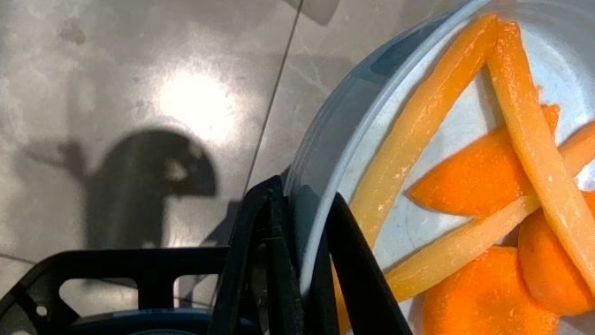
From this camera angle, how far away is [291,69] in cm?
77.1

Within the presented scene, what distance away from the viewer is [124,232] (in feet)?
2.346

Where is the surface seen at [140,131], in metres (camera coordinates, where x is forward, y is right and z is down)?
(0.717, -0.198, -0.044)

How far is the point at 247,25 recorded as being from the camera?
752 mm

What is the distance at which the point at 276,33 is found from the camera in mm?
762

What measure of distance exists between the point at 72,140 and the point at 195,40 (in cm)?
19.8

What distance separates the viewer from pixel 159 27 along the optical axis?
72.3 centimetres

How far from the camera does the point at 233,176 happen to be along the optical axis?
749 millimetres

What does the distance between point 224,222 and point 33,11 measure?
1.137 ft

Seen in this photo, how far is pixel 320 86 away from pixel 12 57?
386 millimetres

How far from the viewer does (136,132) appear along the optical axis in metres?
0.716

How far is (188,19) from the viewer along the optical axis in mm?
732

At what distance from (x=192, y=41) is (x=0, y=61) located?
23.2 centimetres

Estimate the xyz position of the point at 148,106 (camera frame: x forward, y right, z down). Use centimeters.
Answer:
(71.9, -18.8, -7.5)

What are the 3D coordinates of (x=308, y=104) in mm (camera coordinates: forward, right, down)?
(779, 14, -80)

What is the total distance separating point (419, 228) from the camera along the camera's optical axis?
197mm
